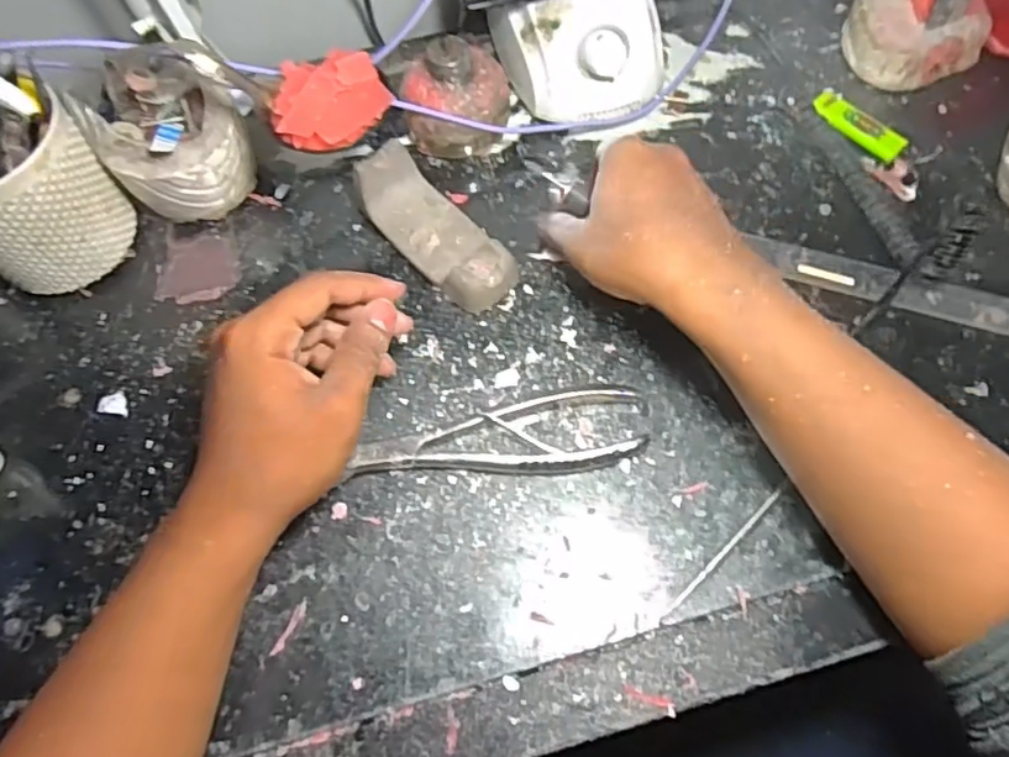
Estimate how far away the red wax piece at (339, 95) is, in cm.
40.9
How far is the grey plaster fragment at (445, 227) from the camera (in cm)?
46.9
